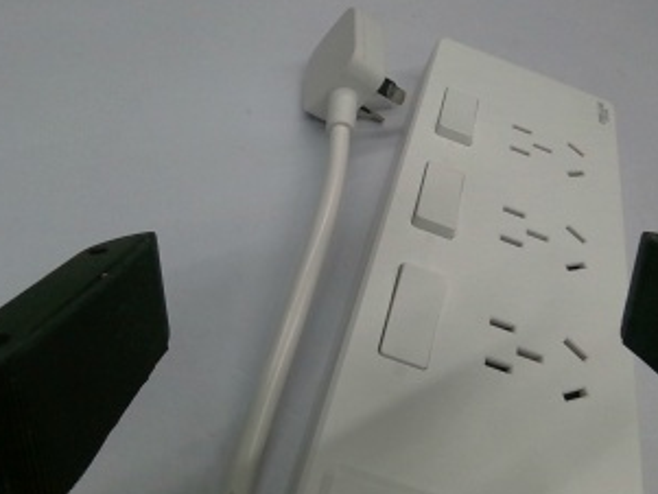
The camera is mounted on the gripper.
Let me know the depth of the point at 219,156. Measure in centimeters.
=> 18.1cm.
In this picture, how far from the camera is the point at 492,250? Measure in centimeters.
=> 14.8cm.
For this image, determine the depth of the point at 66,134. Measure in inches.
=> 6.8in.
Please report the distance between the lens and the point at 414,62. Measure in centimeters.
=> 23.2cm.
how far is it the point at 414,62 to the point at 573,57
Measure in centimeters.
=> 10.1cm.
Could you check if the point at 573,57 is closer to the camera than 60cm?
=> Yes.
